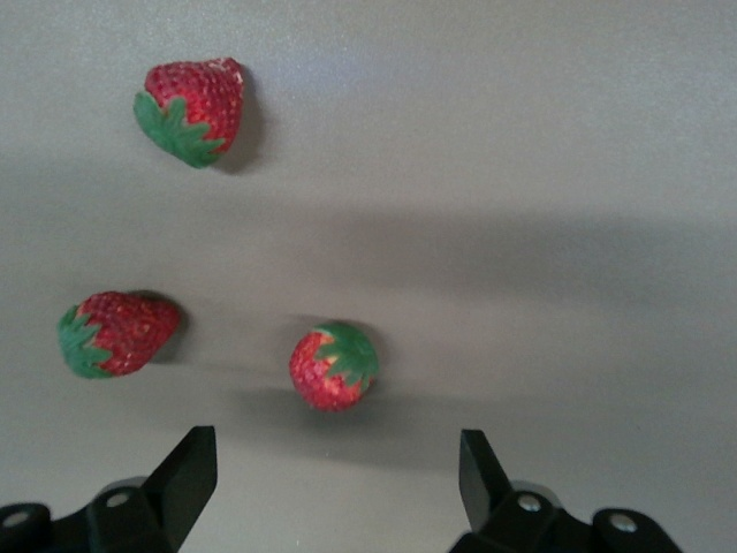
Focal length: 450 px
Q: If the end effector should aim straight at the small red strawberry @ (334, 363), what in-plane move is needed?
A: Left: 2 mm, then up: 30 mm.
